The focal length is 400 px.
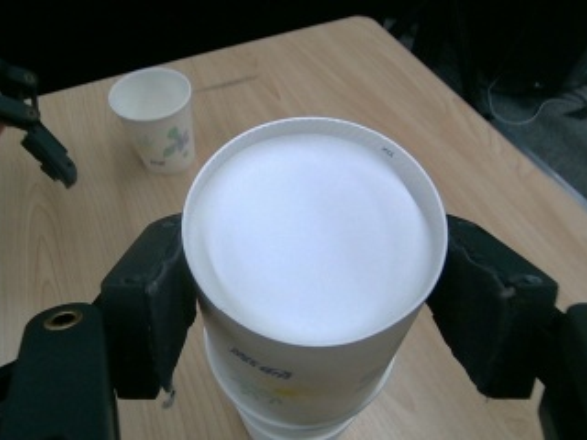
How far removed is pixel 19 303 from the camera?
1.028 ft

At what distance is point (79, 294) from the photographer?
1.049 ft

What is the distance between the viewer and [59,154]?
0.808ft

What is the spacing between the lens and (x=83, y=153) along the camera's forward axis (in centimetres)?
41.0

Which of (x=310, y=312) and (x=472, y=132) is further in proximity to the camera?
(x=472, y=132)

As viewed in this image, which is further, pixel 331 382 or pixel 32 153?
pixel 32 153

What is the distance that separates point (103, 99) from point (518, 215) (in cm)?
46.2

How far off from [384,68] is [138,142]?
319mm

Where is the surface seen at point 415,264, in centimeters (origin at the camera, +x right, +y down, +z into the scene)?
(2.5, 0.9, 8.3)

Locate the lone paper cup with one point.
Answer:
(153, 116)

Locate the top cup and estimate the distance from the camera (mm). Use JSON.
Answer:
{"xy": [314, 242], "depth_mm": 86}

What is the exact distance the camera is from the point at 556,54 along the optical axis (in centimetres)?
128.6

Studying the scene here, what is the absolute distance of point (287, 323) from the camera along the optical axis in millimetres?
76

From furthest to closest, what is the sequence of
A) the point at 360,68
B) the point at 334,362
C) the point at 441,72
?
the point at 441,72, the point at 360,68, the point at 334,362

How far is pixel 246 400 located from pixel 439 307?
0.054 metres

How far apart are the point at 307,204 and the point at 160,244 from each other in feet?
0.108

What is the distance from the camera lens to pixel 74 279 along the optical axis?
12.86 inches

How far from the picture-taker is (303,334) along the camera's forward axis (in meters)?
0.074

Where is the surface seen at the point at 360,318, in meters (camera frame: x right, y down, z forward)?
(0.013, 0.019, 0.077)
